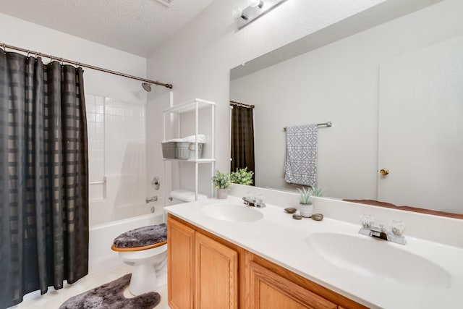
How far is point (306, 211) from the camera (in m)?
1.06
